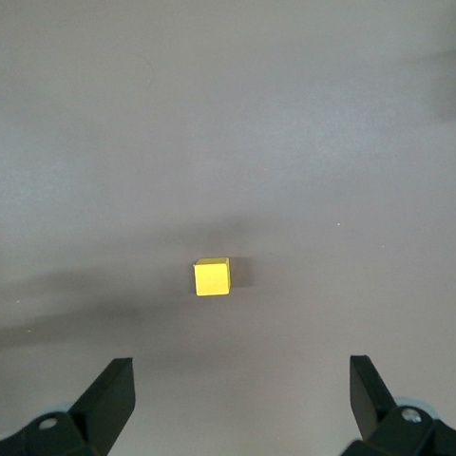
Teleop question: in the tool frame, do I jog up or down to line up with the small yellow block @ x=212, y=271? Down.
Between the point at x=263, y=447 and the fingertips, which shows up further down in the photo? The point at x=263, y=447.
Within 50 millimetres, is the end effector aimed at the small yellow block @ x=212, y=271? No.
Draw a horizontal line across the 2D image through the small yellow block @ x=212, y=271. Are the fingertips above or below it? Below.
